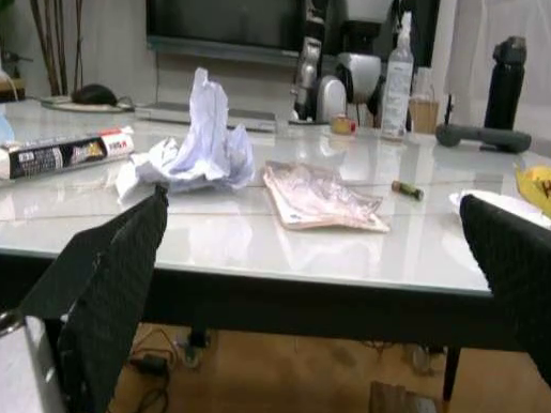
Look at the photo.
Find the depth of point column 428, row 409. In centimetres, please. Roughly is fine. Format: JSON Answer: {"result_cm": 102}
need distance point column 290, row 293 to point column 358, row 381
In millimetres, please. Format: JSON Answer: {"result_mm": 1296}
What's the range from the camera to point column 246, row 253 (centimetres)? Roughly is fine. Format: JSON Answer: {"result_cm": 28}
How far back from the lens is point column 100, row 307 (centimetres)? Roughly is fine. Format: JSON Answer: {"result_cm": 8}
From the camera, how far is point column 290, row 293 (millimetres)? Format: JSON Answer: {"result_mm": 264}
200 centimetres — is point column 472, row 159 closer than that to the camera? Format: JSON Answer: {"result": true}
